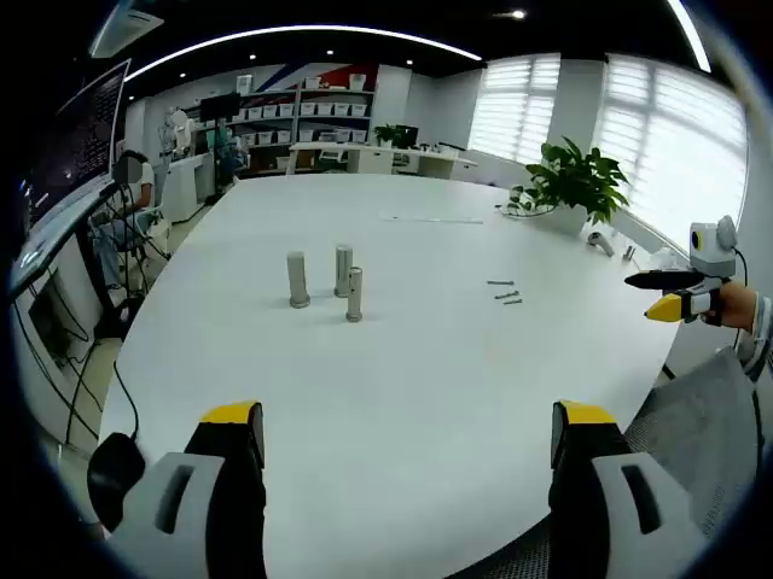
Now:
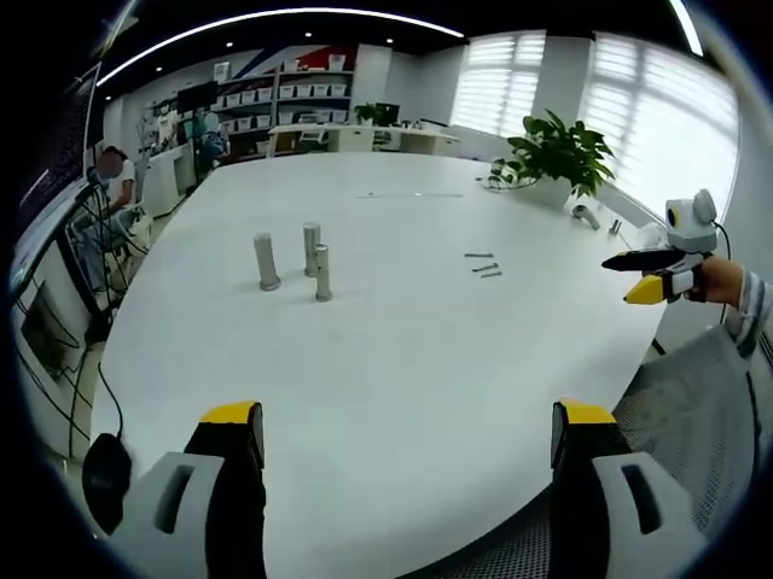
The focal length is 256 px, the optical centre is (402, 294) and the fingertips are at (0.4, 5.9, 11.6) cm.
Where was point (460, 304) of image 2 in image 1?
[483, 330]
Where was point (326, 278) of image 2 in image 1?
[358, 299]
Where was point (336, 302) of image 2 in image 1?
[365, 322]
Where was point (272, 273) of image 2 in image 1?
[303, 291]
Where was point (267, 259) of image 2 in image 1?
[299, 278]
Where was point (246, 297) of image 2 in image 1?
[273, 312]
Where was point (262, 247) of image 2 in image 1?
[295, 266]
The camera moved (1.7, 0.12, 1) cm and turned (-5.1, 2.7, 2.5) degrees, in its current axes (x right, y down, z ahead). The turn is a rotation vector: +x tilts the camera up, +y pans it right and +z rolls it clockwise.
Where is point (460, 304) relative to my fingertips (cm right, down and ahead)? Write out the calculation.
In image 1: (483, 330)
Lens distortion: too large to triangulate
Estimated depth ≈ 29.6 cm
Right of the camera ≈ 6.9 cm
Down from the camera ≈ 1.2 cm
Offset = (right, down, depth) - fingertips = (6.9, 1.2, 29.6) - (0.4, 5.9, 11.6) = (6.5, -4.7, 18.0) cm
Between the fingers? no
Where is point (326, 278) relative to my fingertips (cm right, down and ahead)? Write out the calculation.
In image 1: (358, 299)
Lens distortion: too large to triangulate
Estimated depth ≈ 25.6 cm
Right of the camera ≈ -7.8 cm
Down from the camera ≈ -1.7 cm
Offset = (right, down, depth) - fingertips = (-7.8, -1.7, 25.6) - (0.4, 5.9, 11.6) = (-8.2, -7.6, 14.0) cm
Between the fingers? no
